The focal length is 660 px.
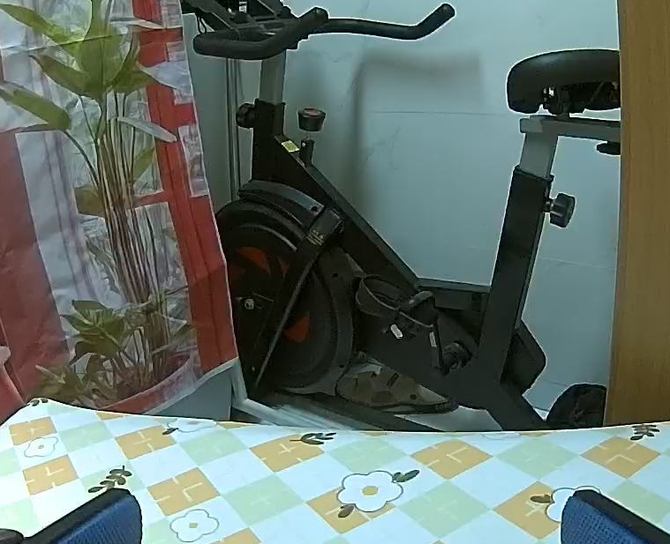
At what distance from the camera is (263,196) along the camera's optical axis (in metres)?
1.372

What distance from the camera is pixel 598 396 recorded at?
1.275 meters

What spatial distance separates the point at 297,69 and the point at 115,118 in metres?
0.572

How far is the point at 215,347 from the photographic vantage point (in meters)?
1.385

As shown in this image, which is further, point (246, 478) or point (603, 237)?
point (603, 237)

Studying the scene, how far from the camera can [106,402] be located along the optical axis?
1.194 metres

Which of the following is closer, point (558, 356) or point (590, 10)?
point (590, 10)

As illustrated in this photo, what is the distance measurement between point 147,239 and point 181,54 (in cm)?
36.6

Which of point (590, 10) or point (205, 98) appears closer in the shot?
point (590, 10)

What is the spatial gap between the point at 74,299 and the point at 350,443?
0.707 metres

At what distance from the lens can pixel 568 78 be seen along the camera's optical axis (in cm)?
81.0

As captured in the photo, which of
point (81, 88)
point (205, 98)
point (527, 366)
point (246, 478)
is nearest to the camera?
point (246, 478)

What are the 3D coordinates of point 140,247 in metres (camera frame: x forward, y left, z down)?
(1.214, 0.366, -0.051)

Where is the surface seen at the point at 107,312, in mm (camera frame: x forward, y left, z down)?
(1174, 422, 70)

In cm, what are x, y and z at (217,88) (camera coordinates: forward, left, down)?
(161.6, 29.6, -46.8)

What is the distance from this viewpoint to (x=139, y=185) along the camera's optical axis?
1.195 m

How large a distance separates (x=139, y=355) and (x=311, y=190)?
0.467 m

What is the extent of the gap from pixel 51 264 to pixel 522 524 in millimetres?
902

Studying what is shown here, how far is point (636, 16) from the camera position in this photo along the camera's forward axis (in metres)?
0.541

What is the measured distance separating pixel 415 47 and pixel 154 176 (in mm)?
614

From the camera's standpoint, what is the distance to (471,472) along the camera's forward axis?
55.4 centimetres

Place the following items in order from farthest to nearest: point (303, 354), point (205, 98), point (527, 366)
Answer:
point (205, 98)
point (303, 354)
point (527, 366)

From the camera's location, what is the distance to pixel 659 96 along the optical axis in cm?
55.4
